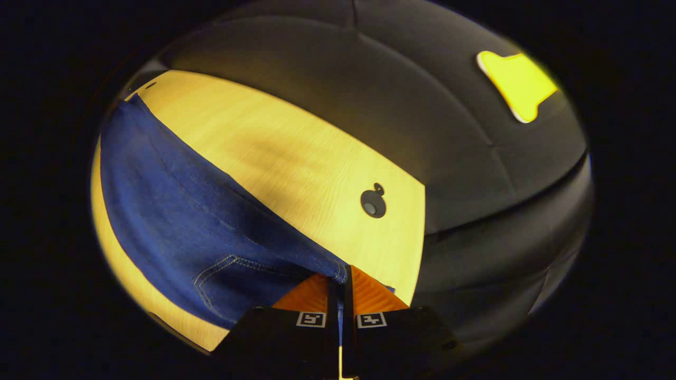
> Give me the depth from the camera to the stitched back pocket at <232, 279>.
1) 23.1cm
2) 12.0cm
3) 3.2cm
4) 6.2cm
2) 12.0cm
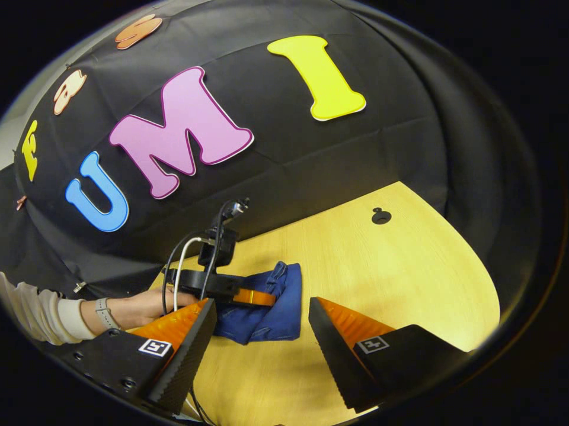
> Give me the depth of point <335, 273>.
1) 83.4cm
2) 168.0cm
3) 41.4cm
3) 41.4cm
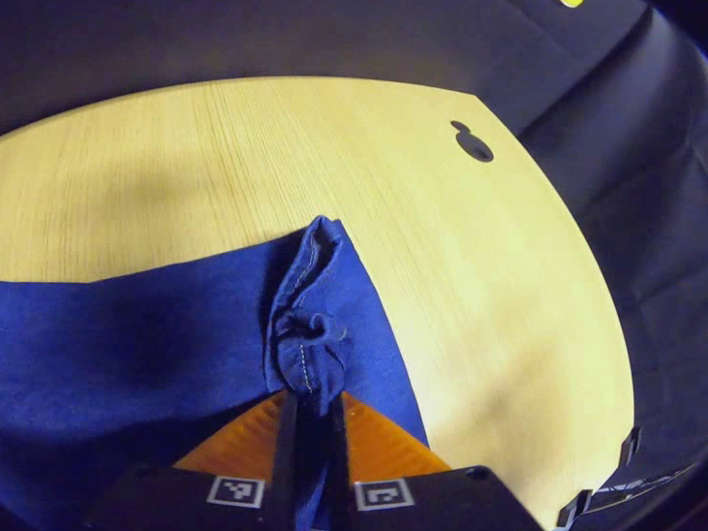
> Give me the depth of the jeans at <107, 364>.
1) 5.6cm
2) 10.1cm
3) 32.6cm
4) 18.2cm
2) 10.1cm
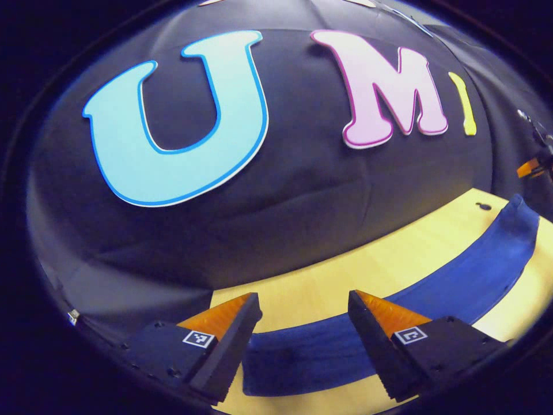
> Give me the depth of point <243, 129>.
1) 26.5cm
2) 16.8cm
1) 26.5cm
